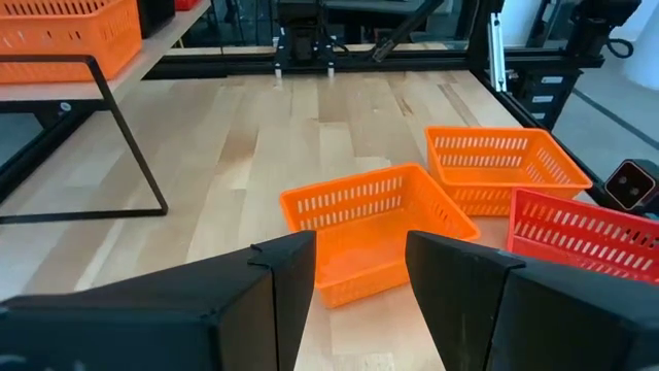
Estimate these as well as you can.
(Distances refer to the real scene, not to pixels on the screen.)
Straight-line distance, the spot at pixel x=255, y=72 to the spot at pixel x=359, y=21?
391 millimetres
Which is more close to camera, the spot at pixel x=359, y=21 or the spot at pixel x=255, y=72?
the spot at pixel x=255, y=72
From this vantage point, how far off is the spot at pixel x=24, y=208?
400 millimetres
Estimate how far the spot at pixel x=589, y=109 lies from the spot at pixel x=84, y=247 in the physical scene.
2524 millimetres
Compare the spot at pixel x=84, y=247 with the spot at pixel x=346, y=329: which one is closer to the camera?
the spot at pixel x=346, y=329
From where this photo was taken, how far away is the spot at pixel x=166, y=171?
453 millimetres
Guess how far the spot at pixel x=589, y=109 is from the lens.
2006 millimetres
